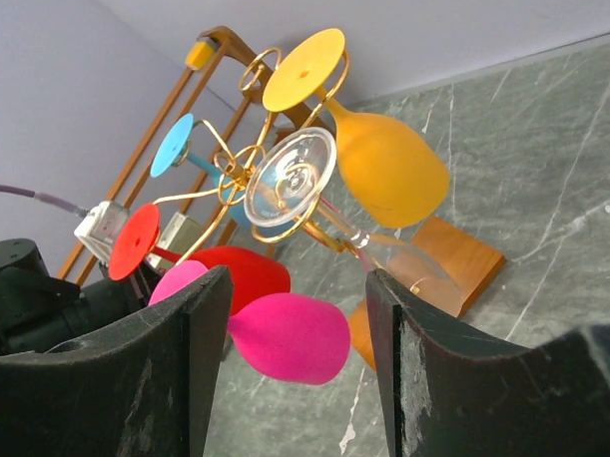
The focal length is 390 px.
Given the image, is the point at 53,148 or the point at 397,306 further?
the point at 53,148

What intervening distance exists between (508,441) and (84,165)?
86.9 cm

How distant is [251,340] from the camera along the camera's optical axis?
31.5 cm

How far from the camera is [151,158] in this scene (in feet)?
2.08

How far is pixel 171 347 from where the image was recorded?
9.1 centimetres

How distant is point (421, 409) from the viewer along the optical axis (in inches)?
2.99

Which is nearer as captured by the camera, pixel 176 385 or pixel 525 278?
pixel 176 385

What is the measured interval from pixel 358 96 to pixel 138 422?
2.707 ft

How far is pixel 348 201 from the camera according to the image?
0.70 m

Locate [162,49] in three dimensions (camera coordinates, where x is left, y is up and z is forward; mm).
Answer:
(316, 397, 868)

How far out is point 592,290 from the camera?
399mm

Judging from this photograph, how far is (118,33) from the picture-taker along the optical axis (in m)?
0.81

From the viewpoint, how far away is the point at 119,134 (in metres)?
0.82

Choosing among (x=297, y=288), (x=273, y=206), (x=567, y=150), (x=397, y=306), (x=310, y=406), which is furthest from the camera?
(x=297, y=288)

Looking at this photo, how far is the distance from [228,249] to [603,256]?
399mm

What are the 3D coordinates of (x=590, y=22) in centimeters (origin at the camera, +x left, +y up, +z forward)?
(-39.5, 28.5, 52.7)

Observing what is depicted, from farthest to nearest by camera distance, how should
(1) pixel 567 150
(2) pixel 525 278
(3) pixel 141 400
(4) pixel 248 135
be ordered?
(4) pixel 248 135 → (1) pixel 567 150 → (2) pixel 525 278 → (3) pixel 141 400

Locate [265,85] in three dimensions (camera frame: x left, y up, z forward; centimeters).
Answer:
(7.0, 25.3, 69.2)

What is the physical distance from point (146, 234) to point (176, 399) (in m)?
0.28

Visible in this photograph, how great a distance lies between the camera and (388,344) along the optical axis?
10.6 cm

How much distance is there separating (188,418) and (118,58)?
892 mm

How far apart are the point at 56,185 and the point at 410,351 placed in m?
0.83

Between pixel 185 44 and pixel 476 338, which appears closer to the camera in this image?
pixel 476 338
